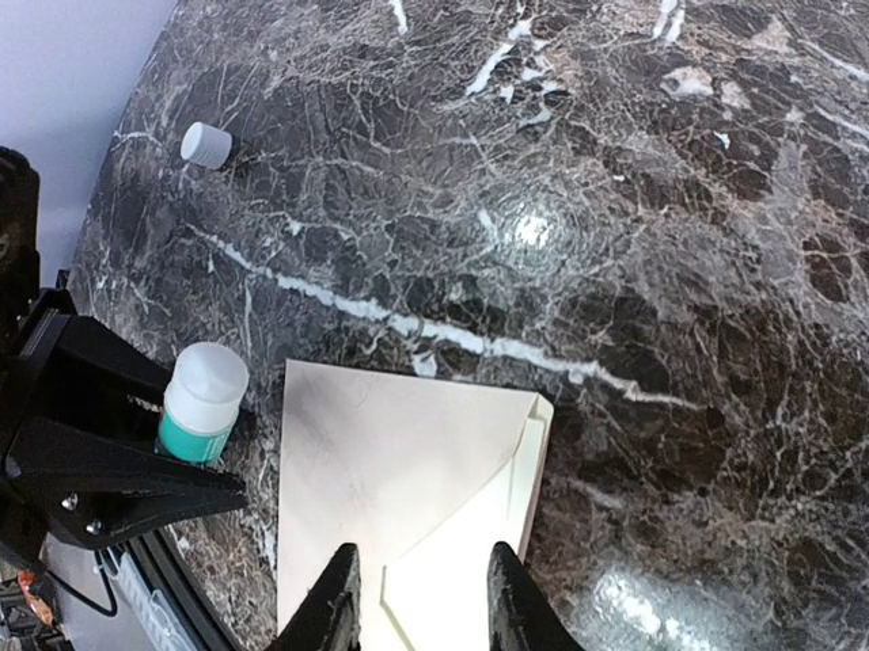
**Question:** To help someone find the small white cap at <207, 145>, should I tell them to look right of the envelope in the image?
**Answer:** no

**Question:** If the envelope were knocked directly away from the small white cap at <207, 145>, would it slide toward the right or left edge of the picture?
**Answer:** right

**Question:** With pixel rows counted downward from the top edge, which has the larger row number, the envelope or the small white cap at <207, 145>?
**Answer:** the envelope

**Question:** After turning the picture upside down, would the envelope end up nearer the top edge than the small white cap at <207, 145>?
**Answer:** yes

